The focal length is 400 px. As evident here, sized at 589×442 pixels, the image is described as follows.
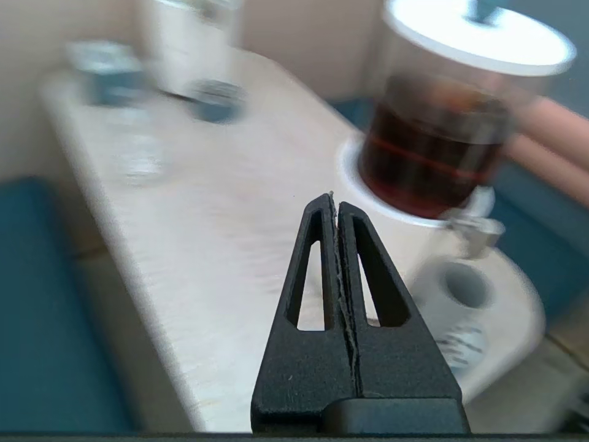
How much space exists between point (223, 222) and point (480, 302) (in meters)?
0.471

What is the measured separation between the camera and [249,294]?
67.0 centimetres

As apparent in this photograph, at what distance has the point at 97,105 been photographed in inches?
39.77

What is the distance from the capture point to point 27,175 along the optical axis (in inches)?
51.96

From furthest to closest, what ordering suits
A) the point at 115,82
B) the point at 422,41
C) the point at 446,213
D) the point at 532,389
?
the point at 532,389, the point at 115,82, the point at 446,213, the point at 422,41

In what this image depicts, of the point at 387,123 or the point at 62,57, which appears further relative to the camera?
the point at 62,57

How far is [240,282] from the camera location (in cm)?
68.4

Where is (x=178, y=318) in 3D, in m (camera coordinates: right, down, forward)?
(-0.182, 0.152, 0.622)

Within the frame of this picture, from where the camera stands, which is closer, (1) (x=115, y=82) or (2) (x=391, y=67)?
(2) (x=391, y=67)

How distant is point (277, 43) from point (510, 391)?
1509 millimetres

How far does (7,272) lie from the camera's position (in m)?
0.989

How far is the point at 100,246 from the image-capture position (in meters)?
1.641

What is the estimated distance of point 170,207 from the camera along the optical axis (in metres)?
0.788

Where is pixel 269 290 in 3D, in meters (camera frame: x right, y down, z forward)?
(-0.044, 0.118, 0.680)

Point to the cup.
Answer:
(457,294)

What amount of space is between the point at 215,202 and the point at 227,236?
3.82 inches

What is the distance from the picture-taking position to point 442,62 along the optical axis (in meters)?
0.391

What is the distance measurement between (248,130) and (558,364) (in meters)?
1.461
